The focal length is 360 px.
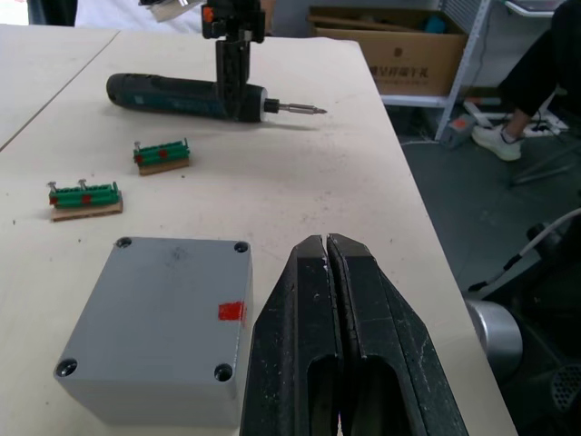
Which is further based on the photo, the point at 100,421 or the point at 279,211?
the point at 279,211

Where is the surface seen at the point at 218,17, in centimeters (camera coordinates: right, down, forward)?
(-6.3, -17.1, 30.7)

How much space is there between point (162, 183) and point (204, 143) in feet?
0.230

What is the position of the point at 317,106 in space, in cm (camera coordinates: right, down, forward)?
(3.2, -13.1, 43.1)

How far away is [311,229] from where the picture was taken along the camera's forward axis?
28.0 cm

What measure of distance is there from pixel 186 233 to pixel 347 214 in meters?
0.128

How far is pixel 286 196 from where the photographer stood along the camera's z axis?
0.307m

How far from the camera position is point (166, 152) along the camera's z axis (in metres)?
0.317

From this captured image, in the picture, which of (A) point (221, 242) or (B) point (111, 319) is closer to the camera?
(B) point (111, 319)

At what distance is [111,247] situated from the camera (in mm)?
254

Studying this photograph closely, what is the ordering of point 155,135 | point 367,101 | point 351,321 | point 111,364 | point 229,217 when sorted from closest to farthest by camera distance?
point 351,321 < point 111,364 < point 229,217 < point 155,135 < point 367,101

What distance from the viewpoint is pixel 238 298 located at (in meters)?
0.165

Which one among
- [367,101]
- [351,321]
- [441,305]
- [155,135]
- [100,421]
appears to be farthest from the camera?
[367,101]

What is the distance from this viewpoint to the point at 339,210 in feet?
0.980

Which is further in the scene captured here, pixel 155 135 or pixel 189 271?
pixel 155 135

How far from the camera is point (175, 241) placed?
0.617 feet

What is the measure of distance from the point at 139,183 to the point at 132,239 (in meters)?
0.134

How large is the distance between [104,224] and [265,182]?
0.438ft

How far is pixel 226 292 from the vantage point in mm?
167

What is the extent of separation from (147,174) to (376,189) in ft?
0.669

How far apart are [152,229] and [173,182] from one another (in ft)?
0.187

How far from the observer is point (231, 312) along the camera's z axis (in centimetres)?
15.9

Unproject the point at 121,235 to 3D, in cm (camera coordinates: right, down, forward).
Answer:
(-12.5, 1.5, 26.2)
